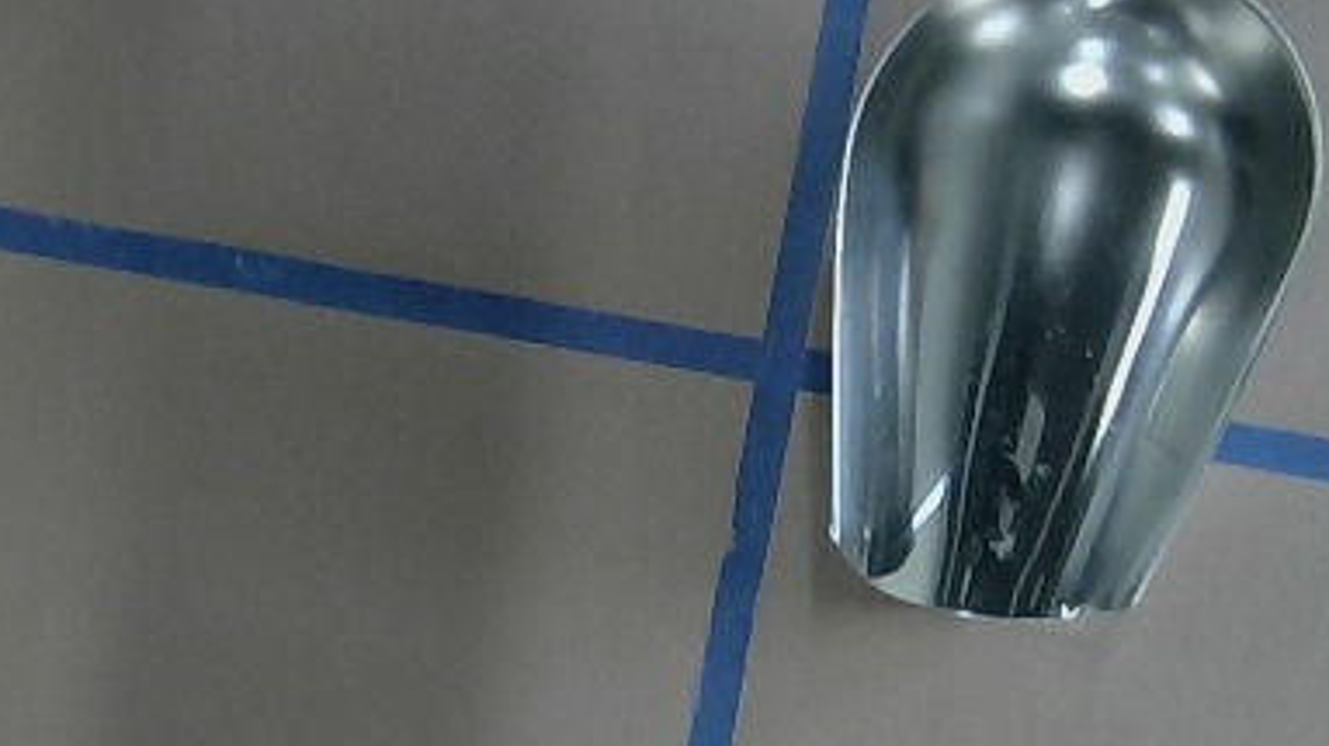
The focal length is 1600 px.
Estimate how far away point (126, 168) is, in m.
0.365
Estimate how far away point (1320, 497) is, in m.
0.367
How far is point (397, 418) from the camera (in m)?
0.366
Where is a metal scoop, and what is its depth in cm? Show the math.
Position in the image: (1087, 137)
Edges: (898, 39), (1312, 189)
Apparent span = √((1312 − 898)² + (189 − 39)²) = 440 px
True span ≈ 9.0 cm
Distance = focal length × true span ÷ apparent span = 1600 × 9.0 ÷ 440 = 32.7 cm
